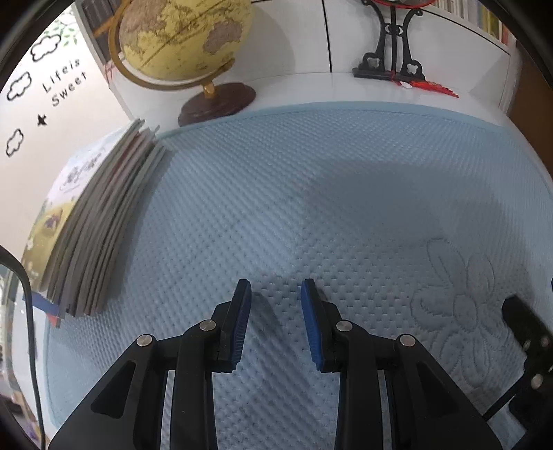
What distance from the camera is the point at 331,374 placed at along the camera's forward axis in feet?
0.31

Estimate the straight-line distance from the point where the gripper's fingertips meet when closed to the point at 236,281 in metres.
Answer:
0.02

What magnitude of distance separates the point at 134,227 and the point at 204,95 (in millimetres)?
261

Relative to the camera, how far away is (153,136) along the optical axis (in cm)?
21.0

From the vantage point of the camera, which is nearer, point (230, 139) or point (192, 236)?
point (192, 236)

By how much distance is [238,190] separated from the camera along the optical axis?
17.1 centimetres

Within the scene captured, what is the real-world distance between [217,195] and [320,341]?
0.14 m

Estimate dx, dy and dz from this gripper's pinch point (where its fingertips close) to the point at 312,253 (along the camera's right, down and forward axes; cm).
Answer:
(2.5, -2.0, 0.1)

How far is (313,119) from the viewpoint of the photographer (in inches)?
8.16

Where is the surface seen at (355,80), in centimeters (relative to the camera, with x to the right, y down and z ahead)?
(14.1, -25.8, 27.9)

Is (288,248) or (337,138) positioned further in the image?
(337,138)

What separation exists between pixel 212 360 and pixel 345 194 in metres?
0.14

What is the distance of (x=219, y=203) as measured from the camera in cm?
16.7

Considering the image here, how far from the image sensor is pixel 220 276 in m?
0.14

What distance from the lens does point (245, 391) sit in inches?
3.77

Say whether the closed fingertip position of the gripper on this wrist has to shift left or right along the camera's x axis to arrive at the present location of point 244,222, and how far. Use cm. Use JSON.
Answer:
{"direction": "left", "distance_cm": 2.1}

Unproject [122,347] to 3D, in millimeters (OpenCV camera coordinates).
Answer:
(-121, 92, 117)

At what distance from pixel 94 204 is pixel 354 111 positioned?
0.947 ft

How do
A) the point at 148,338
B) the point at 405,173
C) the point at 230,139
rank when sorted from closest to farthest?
the point at 148,338, the point at 405,173, the point at 230,139

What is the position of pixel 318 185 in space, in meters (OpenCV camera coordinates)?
(0.034, -0.035, 0.159)

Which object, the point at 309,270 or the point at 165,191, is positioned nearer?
the point at 309,270

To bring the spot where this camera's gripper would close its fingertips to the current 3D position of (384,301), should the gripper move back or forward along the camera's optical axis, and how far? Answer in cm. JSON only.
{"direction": "back", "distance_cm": 2.3}

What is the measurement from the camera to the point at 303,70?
0.32 m

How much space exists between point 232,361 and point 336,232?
0.10m

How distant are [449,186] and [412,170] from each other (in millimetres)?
39

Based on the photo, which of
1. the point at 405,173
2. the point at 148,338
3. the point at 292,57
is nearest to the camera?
the point at 148,338

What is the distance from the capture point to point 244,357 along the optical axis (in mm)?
107
